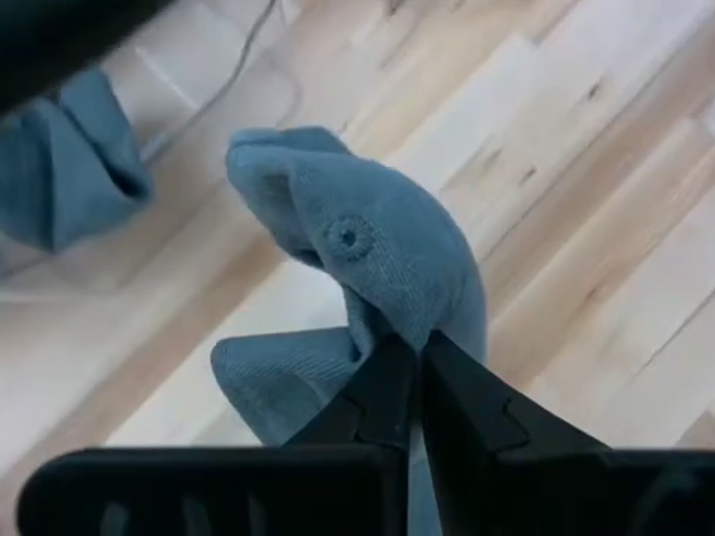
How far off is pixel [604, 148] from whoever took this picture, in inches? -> Roughly 12.9in.
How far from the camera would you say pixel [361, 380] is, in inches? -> 3.1in or so.
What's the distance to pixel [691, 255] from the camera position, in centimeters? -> Roughly 30.5cm from the viewpoint.
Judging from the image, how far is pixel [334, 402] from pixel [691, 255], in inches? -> Around 12.8in, point to point.
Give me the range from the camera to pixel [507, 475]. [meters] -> 0.053m or so.
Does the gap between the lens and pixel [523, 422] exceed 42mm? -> yes
